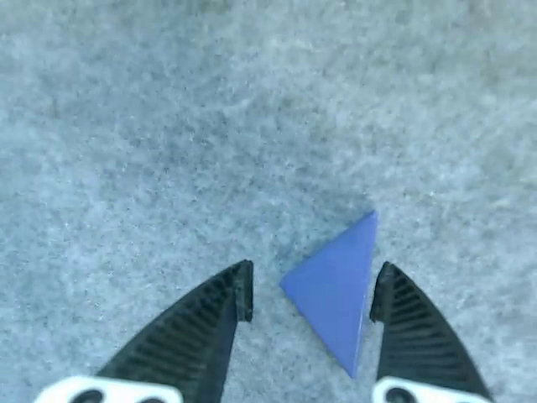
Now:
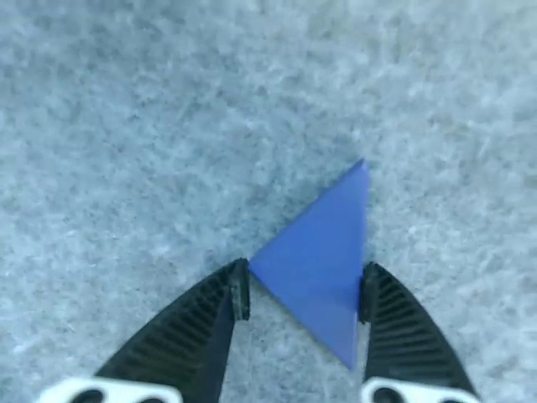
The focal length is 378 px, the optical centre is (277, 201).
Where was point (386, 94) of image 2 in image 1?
[369, 177]
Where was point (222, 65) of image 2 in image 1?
[255, 163]
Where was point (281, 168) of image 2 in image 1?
[299, 232]
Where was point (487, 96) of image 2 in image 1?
[442, 174]
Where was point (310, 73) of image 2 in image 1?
[315, 165]
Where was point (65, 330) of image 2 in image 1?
hidden
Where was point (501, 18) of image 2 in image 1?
[445, 121]
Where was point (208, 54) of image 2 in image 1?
[246, 157]
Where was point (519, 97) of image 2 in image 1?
[467, 174]
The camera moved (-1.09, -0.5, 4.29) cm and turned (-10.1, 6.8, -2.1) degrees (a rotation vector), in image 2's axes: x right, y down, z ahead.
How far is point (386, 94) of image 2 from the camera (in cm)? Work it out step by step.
Match in image 1: (369, 177)
Lens distortion: small
With the camera's turn undone = (369, 177) rotated by (10.1, -6.8, 2.1) degrees = (326, 112)
Disparity in x = 326 - 386 = -60 px
Pixels from centre = 326 - 277 = 49 px
Depth = (focal length × move right - pixels from centre × move ahead) / disparity = (378 × (-1.09) - 49 × 4.29) / (-60) = (-412.02 - 210.21) / (-60) = -622.23 / (-60) = 10.4 cm
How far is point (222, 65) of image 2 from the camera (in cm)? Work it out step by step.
Match in image 1: (255, 163)
Lens distortion: small
With the camera's turn undone = (255, 163) rotated by (10.1, -6.8, 2.1) degrees = (211, 91)
Disparity in y = 91 - 65 = 26 px
Pixels from centre = 91 - 201 = -110 px
Depth = (focal length × move down - pixels from centre × move ahead) / disparity = (378 × (-0.5) - (-110) × 4.29) / 26 = (-189 - (-471.9)) / 26 = 282.9 / 26 = 10.9 cm
